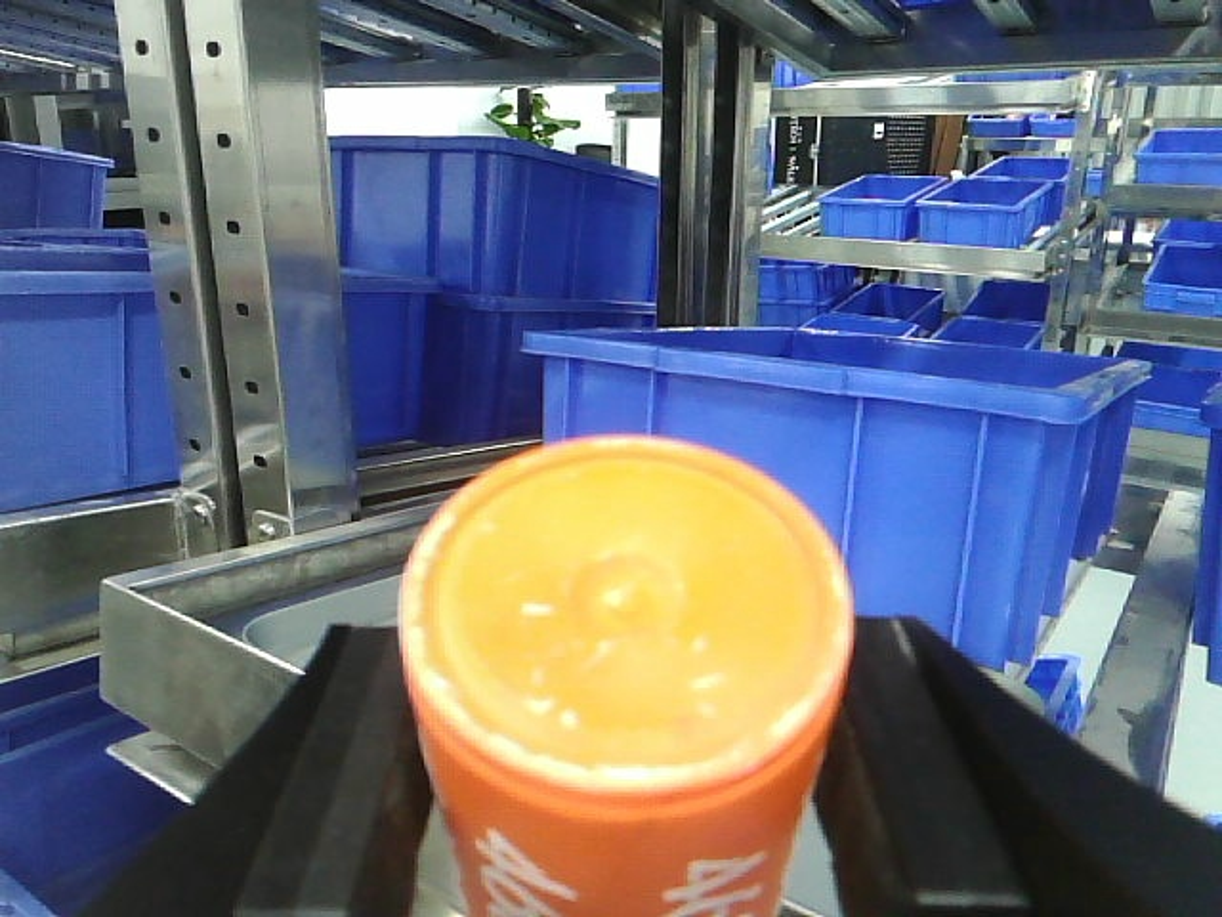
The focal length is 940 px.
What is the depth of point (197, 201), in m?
0.597
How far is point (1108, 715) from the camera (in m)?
0.467
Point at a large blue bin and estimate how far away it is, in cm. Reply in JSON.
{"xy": [841, 449], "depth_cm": 54.8}
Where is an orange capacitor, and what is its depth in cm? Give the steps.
Pixel: (629, 595)
Edge pixels: (403, 676), (846, 676)
Span in the image = 846 - 403 = 443 px
True span ≈ 4.2 cm
Distance from the camera = focal length * true span / span in the image = 940 * 4.2 / 443 = 8.9 cm
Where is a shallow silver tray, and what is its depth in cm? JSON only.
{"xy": [182, 660], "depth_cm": 49.9}
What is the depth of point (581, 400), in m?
0.645
